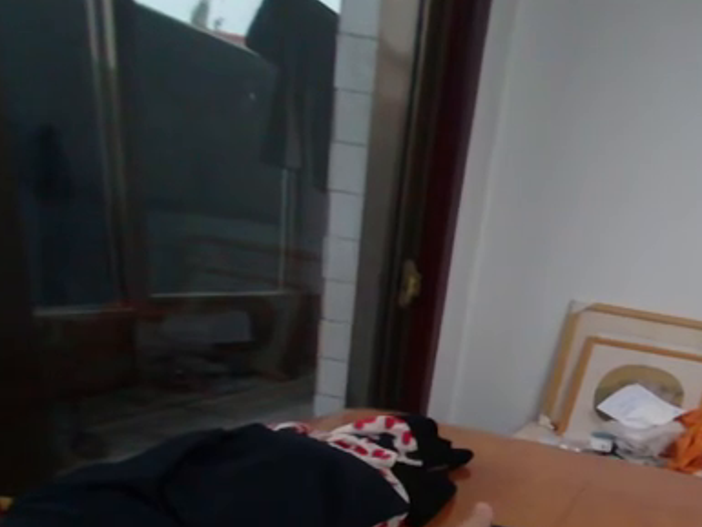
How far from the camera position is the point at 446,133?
1.48m

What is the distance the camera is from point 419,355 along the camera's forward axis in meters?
1.52

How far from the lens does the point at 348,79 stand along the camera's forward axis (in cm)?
154.4

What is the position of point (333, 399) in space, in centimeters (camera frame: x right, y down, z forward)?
(-7.9, 47.6, 170.9)

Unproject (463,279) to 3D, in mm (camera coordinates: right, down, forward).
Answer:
(286, 34, 1755)

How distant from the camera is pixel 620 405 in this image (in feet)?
4.49

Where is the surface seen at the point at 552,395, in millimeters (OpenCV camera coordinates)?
(510, 456, 1591)

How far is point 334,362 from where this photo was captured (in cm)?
167.6

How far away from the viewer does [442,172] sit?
1502 millimetres

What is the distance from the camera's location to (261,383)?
2103 mm

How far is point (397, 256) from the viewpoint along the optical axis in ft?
4.88

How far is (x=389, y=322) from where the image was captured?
1.54 m

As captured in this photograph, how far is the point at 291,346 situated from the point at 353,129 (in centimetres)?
85.2

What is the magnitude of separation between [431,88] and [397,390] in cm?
87.0
